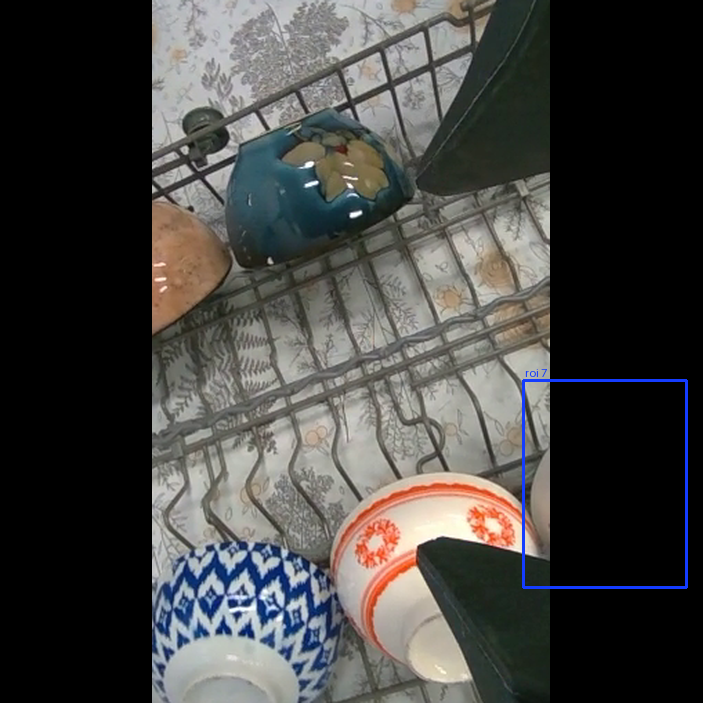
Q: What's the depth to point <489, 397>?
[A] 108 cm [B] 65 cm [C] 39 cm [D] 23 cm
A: C
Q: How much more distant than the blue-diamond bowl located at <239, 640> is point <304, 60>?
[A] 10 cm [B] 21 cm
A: B
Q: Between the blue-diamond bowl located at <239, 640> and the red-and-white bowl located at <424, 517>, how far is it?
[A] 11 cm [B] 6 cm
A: A
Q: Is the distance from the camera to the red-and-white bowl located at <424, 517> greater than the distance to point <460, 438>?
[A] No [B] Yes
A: A
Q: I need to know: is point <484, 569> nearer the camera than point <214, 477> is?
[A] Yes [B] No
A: A
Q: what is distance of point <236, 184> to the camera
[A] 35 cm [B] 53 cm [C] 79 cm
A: A
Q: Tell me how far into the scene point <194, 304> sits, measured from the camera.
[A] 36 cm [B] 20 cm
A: A
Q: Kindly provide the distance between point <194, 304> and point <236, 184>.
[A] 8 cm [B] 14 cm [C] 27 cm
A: A
